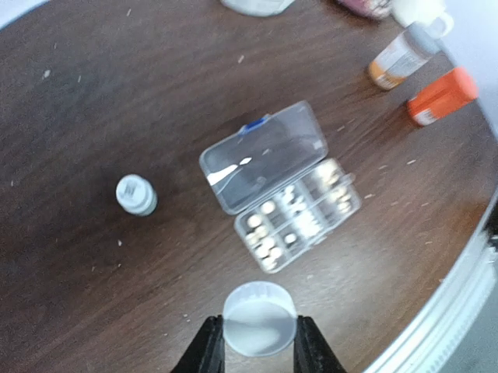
Which side of the white bottle @ (135, 193), left or right in the camera view, faces away from the white cap @ (260, 315)?
Options: right | left
left
As the camera sees it, on which side, right or left, is the small bottle @ (412, 48) free to be touched without a sideways swipe also catching the white cap @ (260, 315)?
Options: left | right
right
Poking the small bottle @ (412, 48) so it moves away from the image's vertical centre line: left or right side?
Options: right | left
left
Using the usual image convention with the origin at the top-left corner, which has a smaller row index: the small bottle @ (412, 48) or the white cap @ (260, 315)?
Options: the white cap | the small bottle
the small bottle
Which fits the blank to make this false, farther from or closer to: 'the white cap @ (260, 315) is ___ the camera than the small bottle @ (412, 48)'?
Options: closer to | farther from
farther from
Is the white bottle @ (135, 193) in the direction the gripper goes when it moves right in the camera image?
Options: no | yes
no
